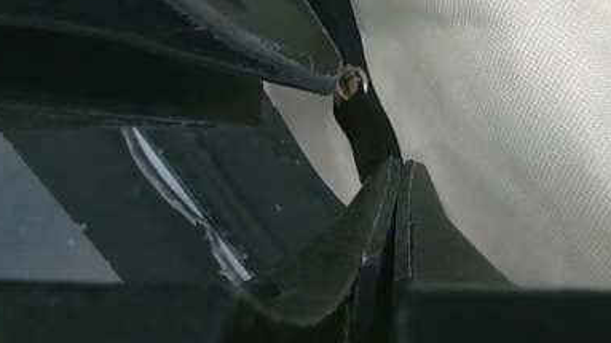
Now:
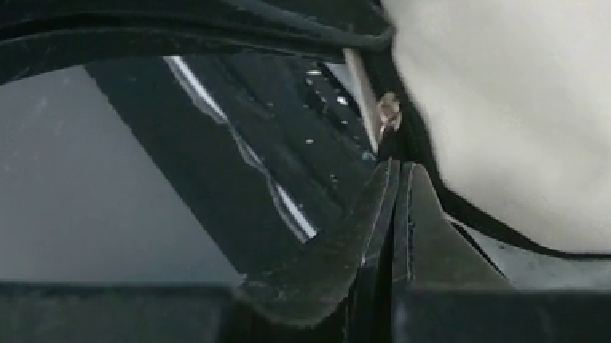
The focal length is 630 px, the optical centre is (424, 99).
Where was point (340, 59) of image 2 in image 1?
moved
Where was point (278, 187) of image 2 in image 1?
[133, 128]
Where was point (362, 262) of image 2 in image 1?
on the gripper
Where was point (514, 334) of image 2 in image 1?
on the gripper
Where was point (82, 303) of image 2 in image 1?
on the gripper
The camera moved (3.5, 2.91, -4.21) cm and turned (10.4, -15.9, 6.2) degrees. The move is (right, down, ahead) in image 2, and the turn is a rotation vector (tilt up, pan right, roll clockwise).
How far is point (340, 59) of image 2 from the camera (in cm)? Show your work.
Match in image 1: it moved, so can't triangulate
Estimated depth ≈ 20.4 cm
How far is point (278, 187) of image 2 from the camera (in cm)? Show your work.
Match in image 1: (133, 128)
Lens distortion: small
With the camera's turn undone = (133, 128) rotated by (-10.4, 15.9, -6.2) degrees = (331, 259)
Disparity in y = 259 − 187 = 72 px
Pixels from centre = 259 − 99 = 160 px
Depth = (focal length × move down − pixels from centre × move ahead) / disparity = (630 × 2.91 − 160 × (-4.21)) / 72 = (1833.3 − (-673.6)) / 72 = 2506.9 / 72 = 34.8 cm
